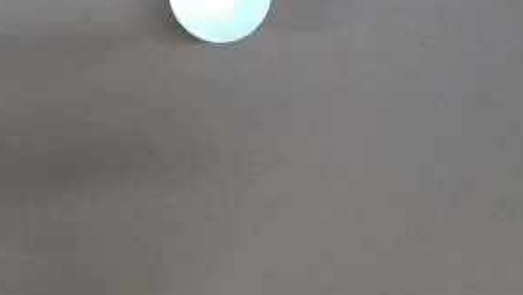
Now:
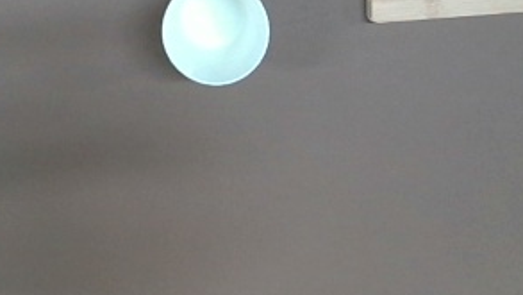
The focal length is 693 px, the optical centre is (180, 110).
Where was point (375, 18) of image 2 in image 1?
out of view
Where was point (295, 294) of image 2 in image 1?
[296, 254]
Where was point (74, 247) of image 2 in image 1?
[81, 207]
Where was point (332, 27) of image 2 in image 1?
out of view
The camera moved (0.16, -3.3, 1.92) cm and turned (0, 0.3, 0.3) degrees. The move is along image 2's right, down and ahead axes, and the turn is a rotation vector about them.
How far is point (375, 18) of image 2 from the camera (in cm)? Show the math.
Match in image 1: out of view, so can't triangulate
Depth ≈ 55.2 cm
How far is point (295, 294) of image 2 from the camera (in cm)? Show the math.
Match in image 1: (296, 254)
Lens distortion: small
With the camera's turn undone = (296, 254) rotated by (0, -0.3, -0.3) degrees = (293, 253)
Shift in y = 253 − 294 = -41 px
Pixels from centre = 253 − 110 = 143 px
Depth = (focal length × move down − pixels from centre × move ahead) ÷ shift = (693 × (-3.3) − 143 × 1.92) ÷ (-41) = (-2286.9 − 274.56) ÷ (-41) = -2561.46 ÷ (-41) = 62.5 cm
